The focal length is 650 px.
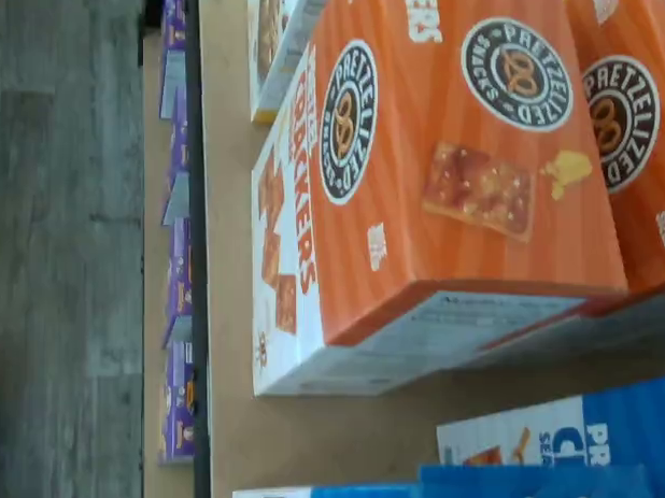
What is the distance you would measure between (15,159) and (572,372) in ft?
3.246

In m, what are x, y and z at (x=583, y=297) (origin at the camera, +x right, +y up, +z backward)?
(0.075, -0.014, -0.193)

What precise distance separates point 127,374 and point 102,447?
113 mm

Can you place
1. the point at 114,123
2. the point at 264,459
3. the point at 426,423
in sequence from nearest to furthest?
1. the point at 264,459
2. the point at 426,423
3. the point at 114,123

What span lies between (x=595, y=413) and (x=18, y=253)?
990 millimetres

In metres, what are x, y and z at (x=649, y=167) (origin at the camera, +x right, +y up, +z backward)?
(0.119, 0.031, -0.245)

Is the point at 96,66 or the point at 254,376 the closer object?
the point at 254,376

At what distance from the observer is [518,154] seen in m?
0.193

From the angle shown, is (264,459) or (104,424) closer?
(264,459)

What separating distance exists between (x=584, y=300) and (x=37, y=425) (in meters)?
0.951

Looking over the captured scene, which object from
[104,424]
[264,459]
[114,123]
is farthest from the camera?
[114,123]

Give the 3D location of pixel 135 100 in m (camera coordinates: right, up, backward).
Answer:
(-0.361, 0.271, -1.202)

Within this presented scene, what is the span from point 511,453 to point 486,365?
0.084 metres

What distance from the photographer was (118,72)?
1.213 m

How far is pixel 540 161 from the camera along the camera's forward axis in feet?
0.639

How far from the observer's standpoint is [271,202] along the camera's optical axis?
331 millimetres

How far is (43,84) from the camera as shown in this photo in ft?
3.805

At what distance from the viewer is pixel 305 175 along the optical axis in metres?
0.271

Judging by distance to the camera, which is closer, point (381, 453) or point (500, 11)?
point (500, 11)

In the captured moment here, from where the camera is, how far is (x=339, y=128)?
0.764ft

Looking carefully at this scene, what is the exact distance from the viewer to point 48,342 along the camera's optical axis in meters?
1.007

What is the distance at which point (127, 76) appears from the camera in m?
1.216

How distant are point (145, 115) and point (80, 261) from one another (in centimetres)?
27.4
